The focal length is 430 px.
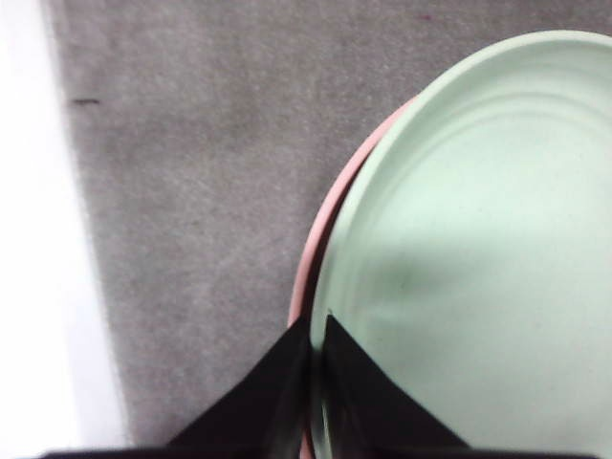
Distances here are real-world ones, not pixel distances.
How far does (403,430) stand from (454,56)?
0.539 feet

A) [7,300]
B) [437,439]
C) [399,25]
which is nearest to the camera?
[437,439]

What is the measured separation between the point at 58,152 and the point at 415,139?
0.401 feet

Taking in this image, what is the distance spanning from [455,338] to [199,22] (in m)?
0.15

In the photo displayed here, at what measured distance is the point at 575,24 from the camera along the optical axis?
0.20 meters

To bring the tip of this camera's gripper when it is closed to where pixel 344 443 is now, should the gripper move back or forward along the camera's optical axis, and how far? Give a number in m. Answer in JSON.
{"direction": "back", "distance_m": 0.037}

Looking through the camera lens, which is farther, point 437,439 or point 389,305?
point 389,305

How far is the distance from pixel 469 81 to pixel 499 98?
1.7 cm

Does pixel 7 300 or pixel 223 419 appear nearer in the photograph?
pixel 223 419

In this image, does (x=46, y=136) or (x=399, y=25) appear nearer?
(x=46, y=136)

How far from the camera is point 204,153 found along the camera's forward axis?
0.531 feet

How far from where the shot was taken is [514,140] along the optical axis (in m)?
0.15

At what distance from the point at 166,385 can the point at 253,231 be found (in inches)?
2.52

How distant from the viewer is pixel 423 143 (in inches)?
5.61

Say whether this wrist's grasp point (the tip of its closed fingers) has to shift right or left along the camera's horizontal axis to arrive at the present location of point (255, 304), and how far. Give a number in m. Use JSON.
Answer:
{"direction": "left", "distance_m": 0.023}

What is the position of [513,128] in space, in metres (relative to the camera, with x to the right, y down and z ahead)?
(0.071, -0.035, 0.153)

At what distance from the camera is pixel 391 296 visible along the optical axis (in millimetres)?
151

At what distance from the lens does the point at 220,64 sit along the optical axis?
16.4cm

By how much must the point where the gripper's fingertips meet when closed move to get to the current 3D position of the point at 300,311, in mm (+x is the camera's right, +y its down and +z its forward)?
(-5, -5, 3)

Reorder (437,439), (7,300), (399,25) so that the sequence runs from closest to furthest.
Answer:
(437,439) < (7,300) < (399,25)

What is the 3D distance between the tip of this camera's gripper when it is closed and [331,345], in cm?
2.3

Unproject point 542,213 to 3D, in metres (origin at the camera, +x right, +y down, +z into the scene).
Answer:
(0.088, -0.006, 0.167)

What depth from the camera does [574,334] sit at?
18.3 cm

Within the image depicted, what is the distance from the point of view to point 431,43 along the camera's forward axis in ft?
0.60

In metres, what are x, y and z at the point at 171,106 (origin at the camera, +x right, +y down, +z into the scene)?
(-0.052, -0.045, 0.160)

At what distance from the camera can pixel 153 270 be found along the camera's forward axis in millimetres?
157

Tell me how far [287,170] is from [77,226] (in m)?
0.08
